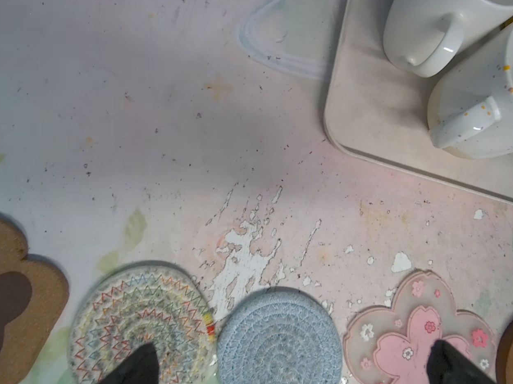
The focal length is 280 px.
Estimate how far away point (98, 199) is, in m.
0.223
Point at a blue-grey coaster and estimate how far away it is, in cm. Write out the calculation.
Location: (279, 351)
Endpoints: (217, 352), (342, 352)
Size in the image = 342 - 217 = 125 px
Physical size ≈ 10.7 cm
Distance from the camera = focal length × physical size / size in the image = 280 × 10.7 / 125 = 24.0 cm
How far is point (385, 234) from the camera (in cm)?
26.9
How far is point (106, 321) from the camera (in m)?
0.213
